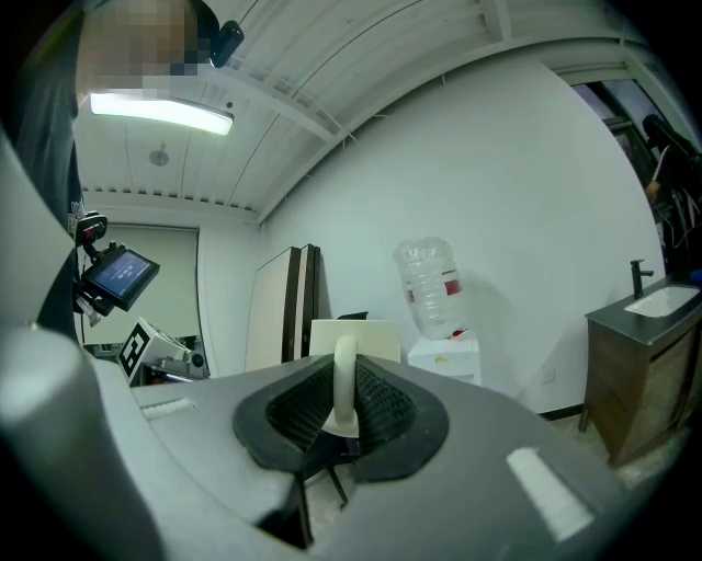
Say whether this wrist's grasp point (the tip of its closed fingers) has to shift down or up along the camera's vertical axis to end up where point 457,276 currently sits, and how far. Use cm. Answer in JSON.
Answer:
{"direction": "up", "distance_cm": 5.0}

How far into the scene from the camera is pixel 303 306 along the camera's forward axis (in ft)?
4.413

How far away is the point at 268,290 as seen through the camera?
5.216ft

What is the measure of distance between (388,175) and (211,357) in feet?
9.147

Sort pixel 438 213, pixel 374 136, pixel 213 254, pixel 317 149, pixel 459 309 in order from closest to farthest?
pixel 459 309, pixel 438 213, pixel 374 136, pixel 317 149, pixel 213 254

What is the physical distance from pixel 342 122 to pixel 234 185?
157.0cm

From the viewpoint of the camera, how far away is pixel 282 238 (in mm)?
2127

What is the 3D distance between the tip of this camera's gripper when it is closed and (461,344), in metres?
0.672

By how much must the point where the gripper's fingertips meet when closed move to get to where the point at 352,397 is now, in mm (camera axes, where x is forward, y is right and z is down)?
(-12, 10, 27)

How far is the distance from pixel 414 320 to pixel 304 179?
2.065 meters

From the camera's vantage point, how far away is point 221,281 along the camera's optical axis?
76.32 inches

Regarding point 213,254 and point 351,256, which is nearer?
point 351,256

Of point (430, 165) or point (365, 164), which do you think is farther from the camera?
point (365, 164)

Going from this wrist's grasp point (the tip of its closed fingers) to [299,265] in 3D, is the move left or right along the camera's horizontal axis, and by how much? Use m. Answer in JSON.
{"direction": "left", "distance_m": 0.441}

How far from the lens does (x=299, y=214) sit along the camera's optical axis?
1911 mm

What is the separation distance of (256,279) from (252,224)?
116.1cm

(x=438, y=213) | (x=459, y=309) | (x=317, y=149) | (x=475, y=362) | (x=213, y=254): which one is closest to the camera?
(x=475, y=362)

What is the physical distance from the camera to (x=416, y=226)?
1.057m

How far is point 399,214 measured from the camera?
1134mm

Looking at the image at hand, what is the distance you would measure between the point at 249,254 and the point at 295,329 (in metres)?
1.669

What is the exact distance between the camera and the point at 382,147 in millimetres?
1202

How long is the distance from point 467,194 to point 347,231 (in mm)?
980

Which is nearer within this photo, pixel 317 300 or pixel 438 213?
pixel 438 213

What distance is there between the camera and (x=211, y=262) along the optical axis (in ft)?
6.195

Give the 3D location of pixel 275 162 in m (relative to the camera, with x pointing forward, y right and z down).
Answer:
(1.620, -0.839, -1.326)

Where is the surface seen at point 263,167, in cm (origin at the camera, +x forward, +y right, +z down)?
(163.4, -99.8, -129.8)

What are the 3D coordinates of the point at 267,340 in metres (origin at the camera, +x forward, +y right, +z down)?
(1.367, -0.737, 0.589)
